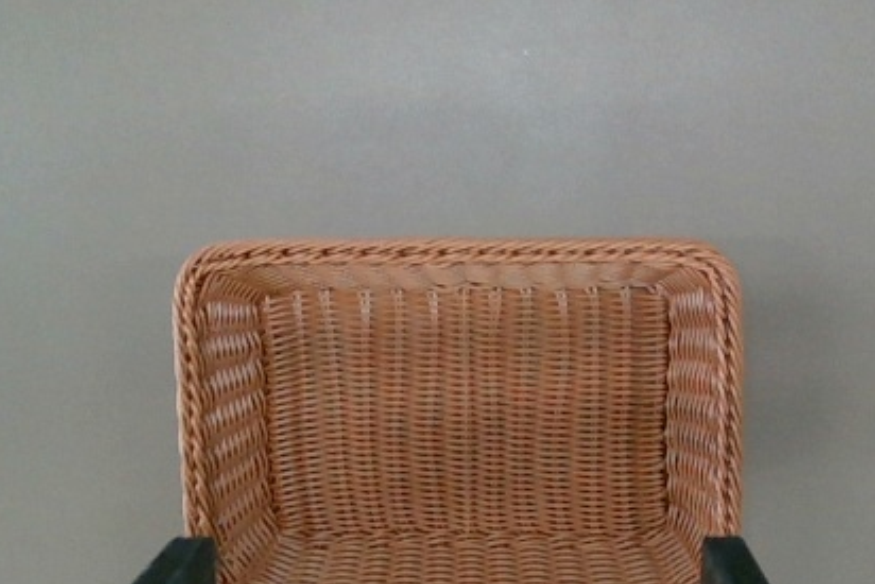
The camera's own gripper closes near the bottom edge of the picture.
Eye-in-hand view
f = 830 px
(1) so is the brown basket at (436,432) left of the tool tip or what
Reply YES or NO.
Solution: YES.
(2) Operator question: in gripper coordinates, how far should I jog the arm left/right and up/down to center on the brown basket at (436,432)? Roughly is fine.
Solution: Left 4cm and down 10cm.
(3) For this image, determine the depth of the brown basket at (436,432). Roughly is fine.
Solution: 56cm.
